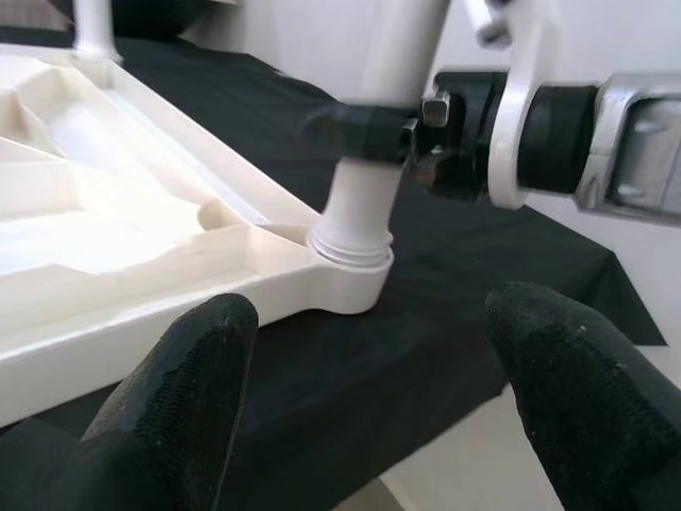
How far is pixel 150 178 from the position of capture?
1.140 feet

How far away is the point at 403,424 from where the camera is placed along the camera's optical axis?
11.04 inches

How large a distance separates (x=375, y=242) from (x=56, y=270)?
0.157m

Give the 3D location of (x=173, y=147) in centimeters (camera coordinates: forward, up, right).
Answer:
(40.8, 10.4, -16.0)

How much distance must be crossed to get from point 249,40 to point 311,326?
756mm

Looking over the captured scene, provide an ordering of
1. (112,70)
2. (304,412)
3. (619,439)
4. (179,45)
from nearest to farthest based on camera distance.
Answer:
1. (619,439)
2. (304,412)
3. (112,70)
4. (179,45)

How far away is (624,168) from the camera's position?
17.6 centimetres

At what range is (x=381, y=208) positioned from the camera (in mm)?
238

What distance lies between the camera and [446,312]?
0.991ft

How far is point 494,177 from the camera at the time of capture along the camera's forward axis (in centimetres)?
19.4

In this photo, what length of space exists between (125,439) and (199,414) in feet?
0.042

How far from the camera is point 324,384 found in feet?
0.745

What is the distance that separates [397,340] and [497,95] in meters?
0.149

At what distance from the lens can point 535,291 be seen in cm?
8.9

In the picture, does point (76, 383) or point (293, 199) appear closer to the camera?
point (76, 383)

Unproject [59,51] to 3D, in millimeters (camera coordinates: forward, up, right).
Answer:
(511, 245, -337)

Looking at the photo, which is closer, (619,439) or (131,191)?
(619,439)

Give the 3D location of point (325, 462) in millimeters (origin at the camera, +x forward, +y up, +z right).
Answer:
(238, -113, -10)

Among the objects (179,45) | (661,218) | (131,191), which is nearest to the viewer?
(661,218)

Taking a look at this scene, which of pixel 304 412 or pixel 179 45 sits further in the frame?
pixel 179 45

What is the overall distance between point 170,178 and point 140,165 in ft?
0.163

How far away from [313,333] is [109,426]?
7.61 inches

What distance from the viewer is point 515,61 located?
0.598 feet
